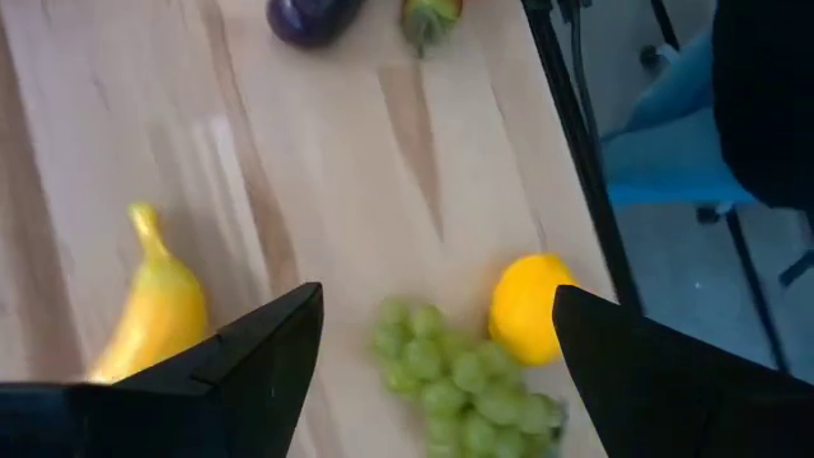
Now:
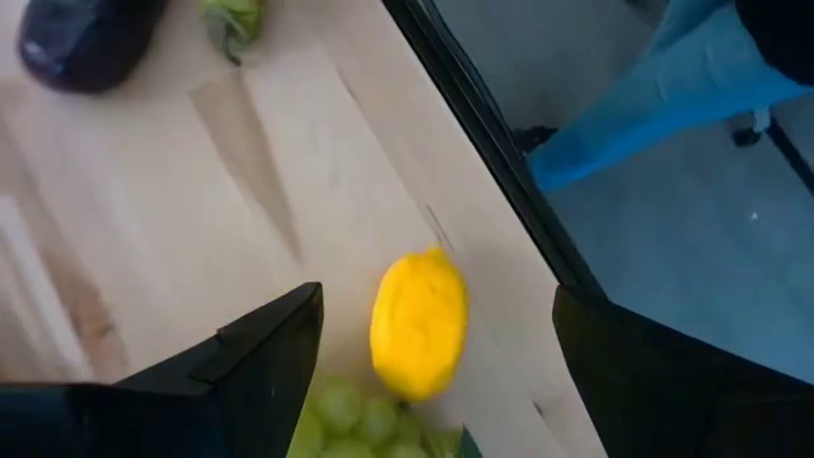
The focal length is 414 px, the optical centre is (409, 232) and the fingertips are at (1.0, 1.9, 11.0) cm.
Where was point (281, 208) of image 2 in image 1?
[432, 188]
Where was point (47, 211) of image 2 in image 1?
[253, 140]
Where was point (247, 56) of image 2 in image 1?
[430, 53]
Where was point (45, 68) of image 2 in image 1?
[288, 19]
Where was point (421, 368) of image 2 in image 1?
[541, 343]
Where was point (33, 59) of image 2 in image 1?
[285, 11]
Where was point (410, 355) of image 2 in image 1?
[537, 332]
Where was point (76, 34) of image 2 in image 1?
[329, 1]
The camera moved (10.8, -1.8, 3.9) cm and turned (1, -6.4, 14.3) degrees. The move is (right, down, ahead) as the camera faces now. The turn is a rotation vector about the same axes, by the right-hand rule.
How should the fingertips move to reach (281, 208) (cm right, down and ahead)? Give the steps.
Match in image 1: (432, 188)
Lens distortion: small
Without the rotation = (432, 188) rotated by (-1, 6.4, -14.3) degrees = (467, 185)
Disparity in x = 467 − 281 = 186 px
Pixels from centre = 467 − 409 = 58 px
Depth = (focal length × move right − pixels from centre × move ahead) ÷ disparity = (414 × 10.8 − 58 × 3.9) ÷ 186 = (4471.2 − 226.2) ÷ 186 = 4245 ÷ 186 = 22.8 cm
Right of the camera = (x − centre x) × depth ÷ focal length = (281 − 409) × 22.8 ÷ 414 = -7.0 cm
Down from the camera = (y − centre y) × depth ÷ focal length = (208 − 232) × 22.8 ÷ 414 = -1.3 cm
Offset = (right, down, depth) − fingertips = (-7.0, -1.3, 22.8) − (1.0, 1.9, 11.0) = (-8.0, -3.2, 11.8) cm
Between the fingers? no
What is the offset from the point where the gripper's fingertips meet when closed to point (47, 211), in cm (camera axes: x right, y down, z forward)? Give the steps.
Match in image 1: (253, 140)
Lens distortion: small
Without the rotation = (253, 140) rotated by (-1, 6.4, -14.3) degrees = (288, 185)
Disparity in x = 288 − 47 = 241 px
Pixels from centre = 288 − 409 = -121 px
Depth = (focal length × move right − pixels from centre × move ahead) ÷ disparity = (414 × 10.8 − (-121) × 3.9) ÷ 241 = (4471.2 − (-471.9)) ÷ 241 = 4943.1 ÷ 241 = 20.5 cm
Right of the camera ≈ -18.2 cm
Down from the camera ≈ -1.1 cm
Offset = (right, down, depth) − fingertips = (-18.2, -1.1, 20.5) − (1.0, 1.9, 11.0) = (-19.2, -3.0, 9.5) cm
Between the fingers? no
